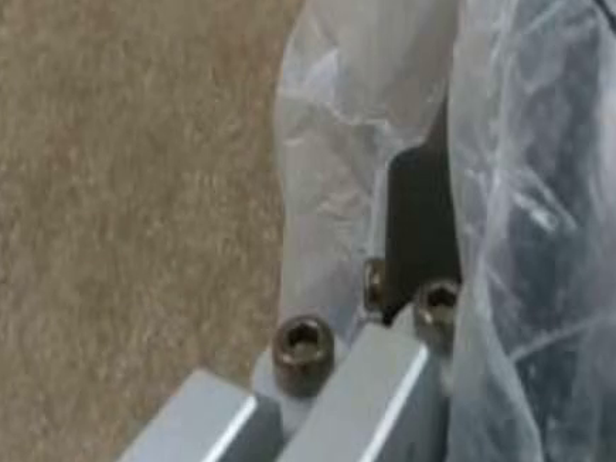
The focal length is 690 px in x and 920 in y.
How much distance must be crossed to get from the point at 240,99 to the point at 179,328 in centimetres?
9.0

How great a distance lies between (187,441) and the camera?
7.9 centimetres

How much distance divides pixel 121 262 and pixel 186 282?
0.098ft

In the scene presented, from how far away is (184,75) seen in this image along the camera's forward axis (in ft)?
1.18

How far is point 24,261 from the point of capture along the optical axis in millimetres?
332

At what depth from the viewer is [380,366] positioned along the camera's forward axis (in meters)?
0.09

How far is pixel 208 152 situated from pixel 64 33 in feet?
0.27

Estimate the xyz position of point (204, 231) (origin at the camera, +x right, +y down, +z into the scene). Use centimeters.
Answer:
(-4.8, 0.0, 34.4)

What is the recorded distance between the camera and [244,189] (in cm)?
35.1

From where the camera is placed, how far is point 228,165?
0.35 meters

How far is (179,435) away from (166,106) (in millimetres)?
286

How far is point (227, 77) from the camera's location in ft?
1.19

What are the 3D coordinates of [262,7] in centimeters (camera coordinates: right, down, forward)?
(-2.3, -8.9, 37.0)

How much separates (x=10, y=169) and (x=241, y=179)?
0.10 meters

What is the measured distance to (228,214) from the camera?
347mm

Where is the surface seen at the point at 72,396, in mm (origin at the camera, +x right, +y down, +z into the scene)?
(-99, 52, 321)

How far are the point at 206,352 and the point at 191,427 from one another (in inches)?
10.02

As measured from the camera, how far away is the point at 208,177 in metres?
0.35
